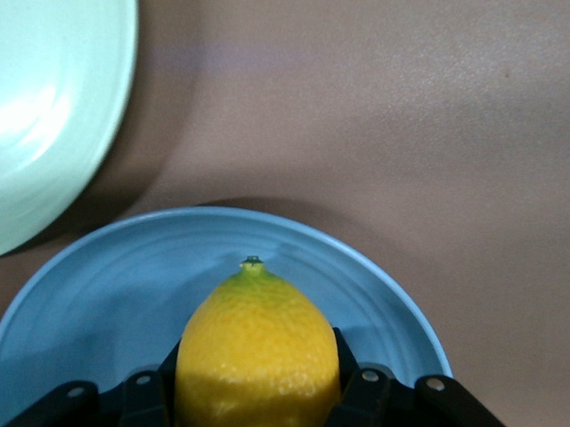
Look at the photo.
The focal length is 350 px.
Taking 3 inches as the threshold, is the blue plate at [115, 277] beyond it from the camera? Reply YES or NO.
YES

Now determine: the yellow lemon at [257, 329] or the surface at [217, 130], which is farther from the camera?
surface at [217, 130]

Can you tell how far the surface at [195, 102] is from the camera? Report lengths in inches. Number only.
5.5

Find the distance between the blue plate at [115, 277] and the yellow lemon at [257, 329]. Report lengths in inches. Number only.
2.8

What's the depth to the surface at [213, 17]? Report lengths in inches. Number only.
5.2

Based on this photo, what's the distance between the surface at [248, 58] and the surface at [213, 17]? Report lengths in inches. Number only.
0.8

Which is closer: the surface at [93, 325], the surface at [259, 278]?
surface at [259, 278]

